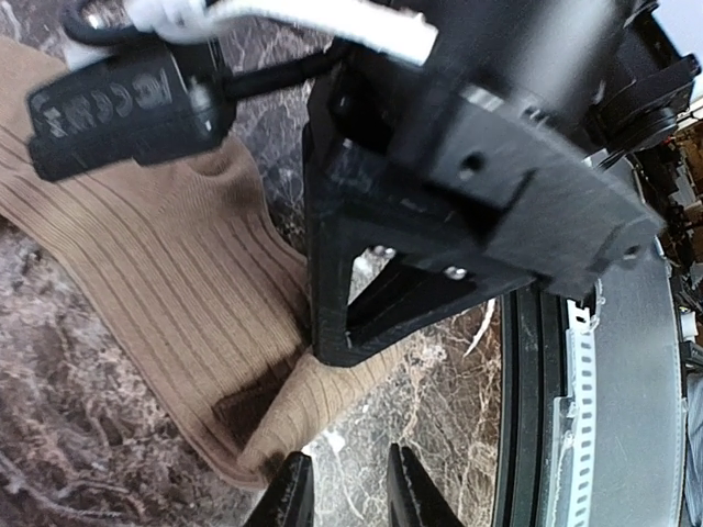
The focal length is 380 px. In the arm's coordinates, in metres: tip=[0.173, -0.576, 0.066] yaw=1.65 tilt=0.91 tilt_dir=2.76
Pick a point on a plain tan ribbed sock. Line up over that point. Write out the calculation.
Plain tan ribbed sock: pixel (171, 247)
Spot straight below the gripper: (291, 447)
Offset right in the image ≈ -0.051 m
Offset up in the image ≈ 0.069 m
Image right, in the arm's axes = (cos(yaw), sin(yaw)) = (cos(1.65), sin(1.65)) = (-0.079, 0.997)
Image up, in the arm's axes = (-sin(yaw), cos(yaw)) = (-0.997, -0.079)
Move = offset right * image right + offset up * image up = -0.051 * (-0.079, 0.997) + 0.069 * (-0.997, -0.079) = (-0.065, -0.056) m
Target = tip + move = (0.173, -0.576) + (-0.065, -0.056) = (0.108, -0.632) m
Length of the move = sqrt((-0.065)^2 + (-0.056)^2) = 0.086 m
Lined up before moving (within 0.02 m)? 0.086 >= 0.02, so no
